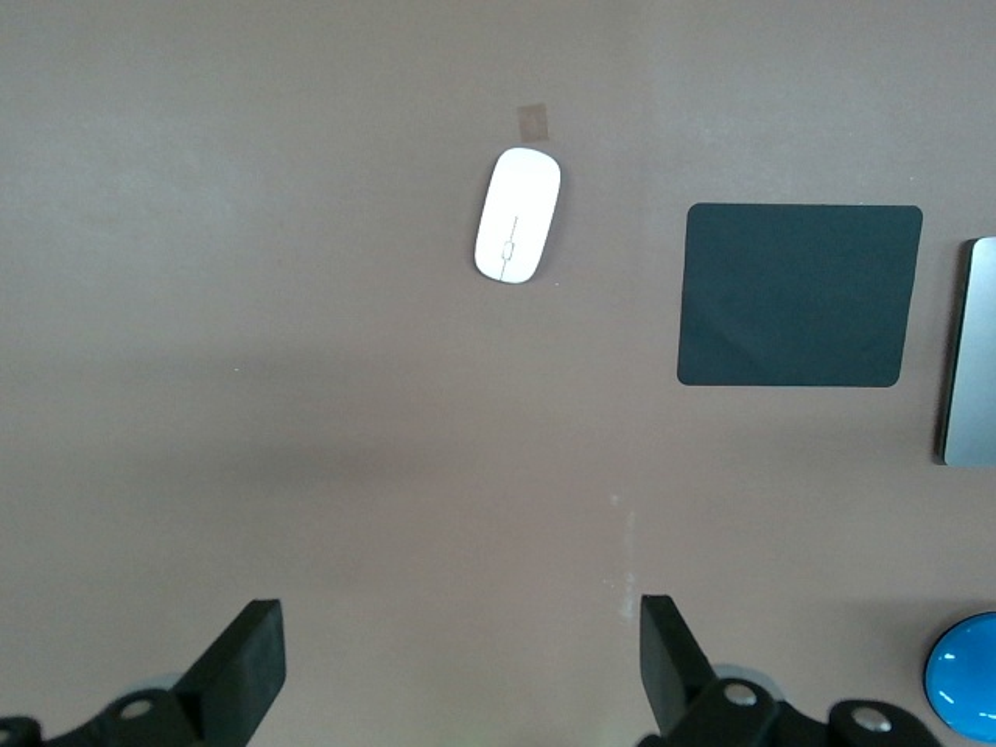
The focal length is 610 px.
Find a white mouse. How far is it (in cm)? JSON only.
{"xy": [520, 201], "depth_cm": 51.2}
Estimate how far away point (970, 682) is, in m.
0.61
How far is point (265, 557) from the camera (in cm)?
59.7
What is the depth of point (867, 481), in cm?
57.5
